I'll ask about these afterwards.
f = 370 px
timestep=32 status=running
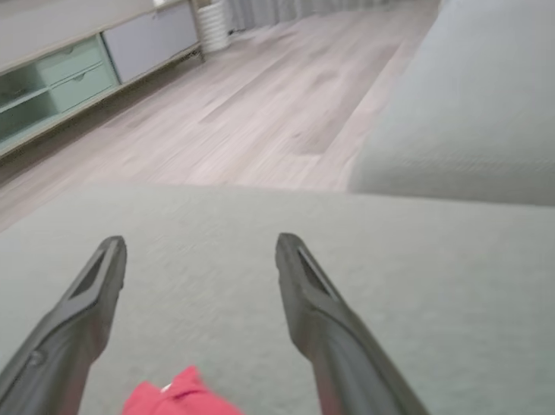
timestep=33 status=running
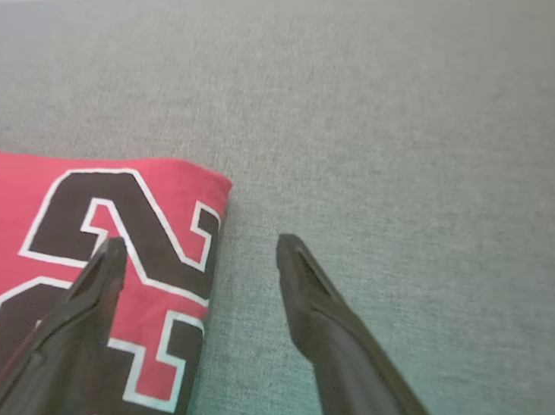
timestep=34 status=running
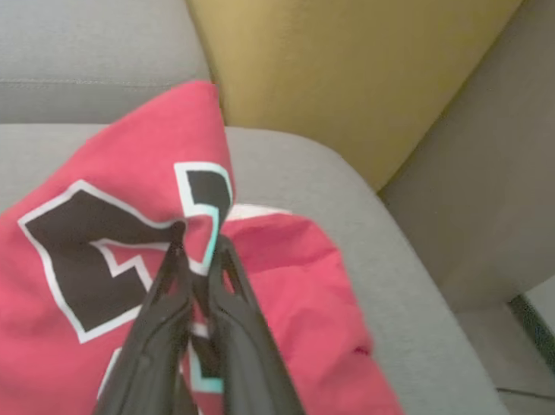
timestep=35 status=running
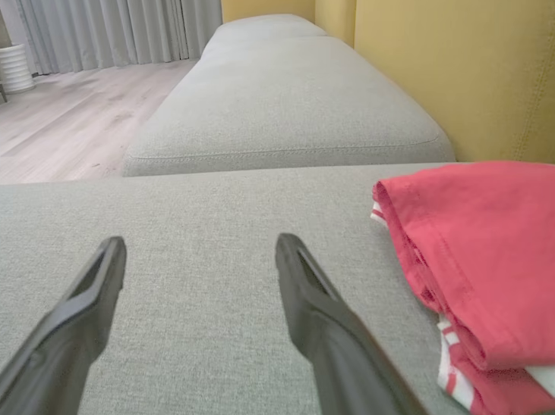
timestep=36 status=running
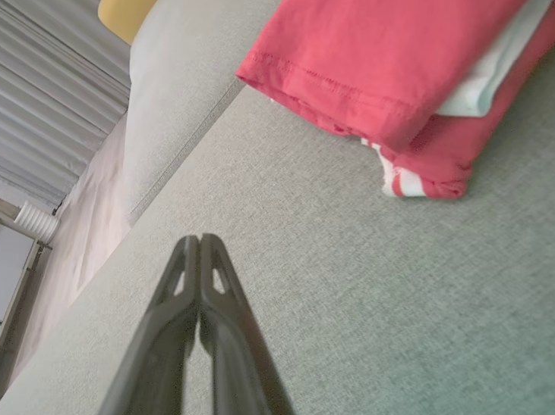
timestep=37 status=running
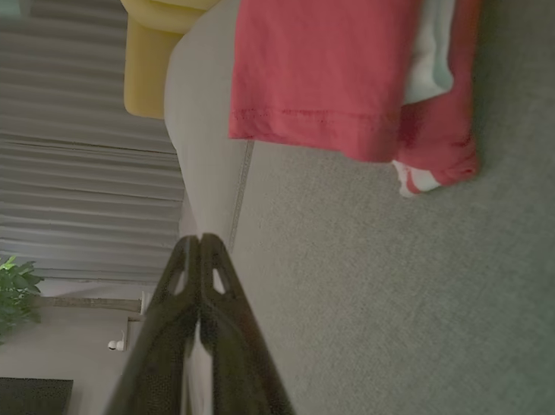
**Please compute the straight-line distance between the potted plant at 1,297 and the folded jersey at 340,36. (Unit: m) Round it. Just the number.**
3.6

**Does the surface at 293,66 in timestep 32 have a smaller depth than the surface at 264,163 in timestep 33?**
Nope.

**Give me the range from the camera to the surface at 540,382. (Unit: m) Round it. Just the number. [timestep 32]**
0.2

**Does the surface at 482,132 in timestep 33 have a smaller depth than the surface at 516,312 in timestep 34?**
Yep.

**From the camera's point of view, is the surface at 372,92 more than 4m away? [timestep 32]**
Nope.

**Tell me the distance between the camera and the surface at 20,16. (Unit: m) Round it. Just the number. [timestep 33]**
0.3

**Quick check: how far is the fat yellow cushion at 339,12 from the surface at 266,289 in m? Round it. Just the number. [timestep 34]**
0.3

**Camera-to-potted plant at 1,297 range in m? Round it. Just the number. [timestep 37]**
2.8

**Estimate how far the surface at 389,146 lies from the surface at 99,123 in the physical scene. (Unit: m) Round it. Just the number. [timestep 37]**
3.7

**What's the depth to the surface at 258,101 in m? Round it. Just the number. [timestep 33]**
0.2

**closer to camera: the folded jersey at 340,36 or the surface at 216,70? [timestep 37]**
folded jersey at 340,36

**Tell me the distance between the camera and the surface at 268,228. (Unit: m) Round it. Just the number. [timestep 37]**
0.3

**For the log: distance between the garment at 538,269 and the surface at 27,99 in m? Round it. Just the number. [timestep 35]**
3.2

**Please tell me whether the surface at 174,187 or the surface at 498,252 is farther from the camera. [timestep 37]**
surface at 174,187

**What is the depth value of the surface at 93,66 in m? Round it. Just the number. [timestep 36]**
3.2

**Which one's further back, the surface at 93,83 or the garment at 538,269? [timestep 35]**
surface at 93,83

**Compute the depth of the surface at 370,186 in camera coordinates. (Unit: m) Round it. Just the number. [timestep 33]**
0.2

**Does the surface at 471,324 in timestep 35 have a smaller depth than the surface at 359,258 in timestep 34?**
Yep.

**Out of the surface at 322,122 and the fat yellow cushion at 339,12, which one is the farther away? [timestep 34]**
surface at 322,122

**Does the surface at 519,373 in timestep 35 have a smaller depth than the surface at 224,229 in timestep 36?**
Yep.

